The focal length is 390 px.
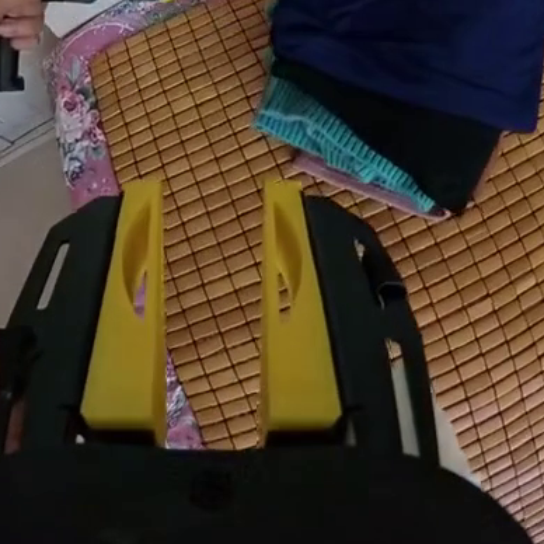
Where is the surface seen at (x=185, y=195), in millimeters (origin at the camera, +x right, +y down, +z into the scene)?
(-128, -113, 570)

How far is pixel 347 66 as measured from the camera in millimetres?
361

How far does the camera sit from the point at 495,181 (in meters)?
0.54

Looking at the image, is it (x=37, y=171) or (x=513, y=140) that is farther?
(x=37, y=171)

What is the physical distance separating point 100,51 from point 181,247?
431mm

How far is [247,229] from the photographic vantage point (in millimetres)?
556

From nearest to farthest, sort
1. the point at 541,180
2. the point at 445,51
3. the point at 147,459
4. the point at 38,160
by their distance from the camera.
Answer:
the point at 147,459 < the point at 445,51 < the point at 541,180 < the point at 38,160

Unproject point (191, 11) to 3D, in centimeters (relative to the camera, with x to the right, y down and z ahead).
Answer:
(-13.5, -46.3, 59.1)

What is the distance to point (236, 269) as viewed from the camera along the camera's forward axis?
55.7 cm

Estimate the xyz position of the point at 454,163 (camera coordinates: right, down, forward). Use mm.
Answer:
(201, -107, 395)

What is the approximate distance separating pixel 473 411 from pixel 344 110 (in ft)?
1.48

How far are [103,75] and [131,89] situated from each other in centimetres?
7.9

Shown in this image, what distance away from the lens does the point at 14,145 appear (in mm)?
1226

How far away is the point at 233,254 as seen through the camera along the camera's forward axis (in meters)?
0.56

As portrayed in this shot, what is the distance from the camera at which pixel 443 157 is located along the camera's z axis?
1.288ft

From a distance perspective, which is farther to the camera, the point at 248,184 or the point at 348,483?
the point at 248,184

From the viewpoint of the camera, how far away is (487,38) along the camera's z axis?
13.12 inches

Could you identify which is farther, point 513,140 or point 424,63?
point 513,140

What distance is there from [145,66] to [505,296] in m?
0.69

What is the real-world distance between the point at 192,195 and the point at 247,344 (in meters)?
0.23

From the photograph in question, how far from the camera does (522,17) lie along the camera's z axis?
0.32 m

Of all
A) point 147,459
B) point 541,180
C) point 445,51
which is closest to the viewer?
point 147,459

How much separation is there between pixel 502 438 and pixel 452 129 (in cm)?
44.6
